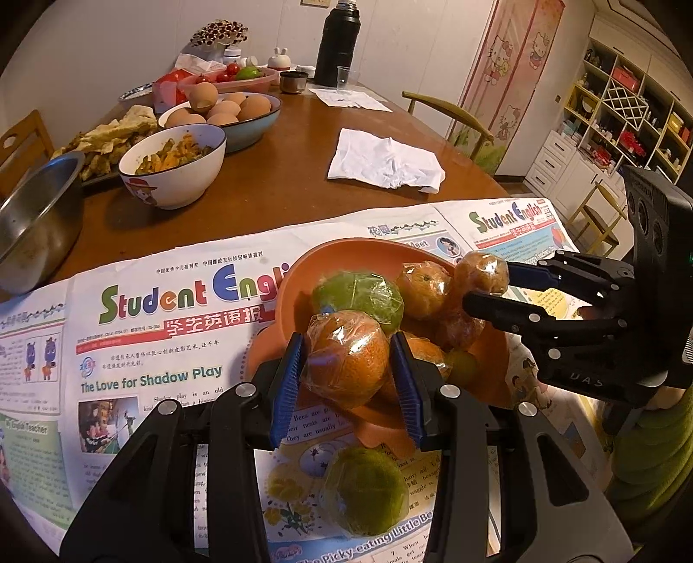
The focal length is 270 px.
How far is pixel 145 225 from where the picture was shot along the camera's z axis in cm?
20.2

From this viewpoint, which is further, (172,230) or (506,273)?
(172,230)

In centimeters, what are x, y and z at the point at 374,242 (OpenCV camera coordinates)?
(2.1, -2.5, 19.6)

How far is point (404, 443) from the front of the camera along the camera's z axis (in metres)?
0.112

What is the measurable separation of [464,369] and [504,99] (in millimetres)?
2125

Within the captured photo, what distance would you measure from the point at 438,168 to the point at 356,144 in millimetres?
130

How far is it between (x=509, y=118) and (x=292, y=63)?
1.753m

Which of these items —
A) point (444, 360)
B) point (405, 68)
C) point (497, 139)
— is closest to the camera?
point (444, 360)

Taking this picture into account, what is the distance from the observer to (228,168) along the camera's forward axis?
278 mm

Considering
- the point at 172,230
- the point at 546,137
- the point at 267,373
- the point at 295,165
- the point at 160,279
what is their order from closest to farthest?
1. the point at 267,373
2. the point at 160,279
3. the point at 172,230
4. the point at 295,165
5. the point at 546,137

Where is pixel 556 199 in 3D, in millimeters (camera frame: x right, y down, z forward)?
(2339, -861, 2193)

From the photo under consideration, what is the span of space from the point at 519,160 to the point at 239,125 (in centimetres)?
284.8

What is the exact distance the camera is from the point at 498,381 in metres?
0.140

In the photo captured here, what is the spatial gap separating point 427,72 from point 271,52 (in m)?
0.822

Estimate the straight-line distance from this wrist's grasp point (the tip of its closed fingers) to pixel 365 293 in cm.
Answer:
3.2

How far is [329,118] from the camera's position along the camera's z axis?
1.436 ft

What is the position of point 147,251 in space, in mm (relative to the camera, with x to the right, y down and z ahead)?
(-173, -22, 185)

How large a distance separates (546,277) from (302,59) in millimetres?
1137

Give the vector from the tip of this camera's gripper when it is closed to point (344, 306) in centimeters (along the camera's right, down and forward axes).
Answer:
(0.0, -1.9, 1.2)

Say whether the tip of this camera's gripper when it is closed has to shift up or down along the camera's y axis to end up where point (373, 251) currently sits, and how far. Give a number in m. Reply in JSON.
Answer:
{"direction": "up", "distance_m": 0.054}

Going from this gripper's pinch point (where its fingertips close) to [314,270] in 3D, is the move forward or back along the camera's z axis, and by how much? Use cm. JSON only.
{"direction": "forward", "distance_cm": 4.7}

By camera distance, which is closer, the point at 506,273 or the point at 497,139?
the point at 506,273

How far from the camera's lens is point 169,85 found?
338mm

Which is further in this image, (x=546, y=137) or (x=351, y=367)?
(x=546, y=137)

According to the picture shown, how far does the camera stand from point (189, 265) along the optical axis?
0.177m

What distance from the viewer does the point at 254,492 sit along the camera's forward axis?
0.044 meters

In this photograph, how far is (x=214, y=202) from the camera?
0.236 metres
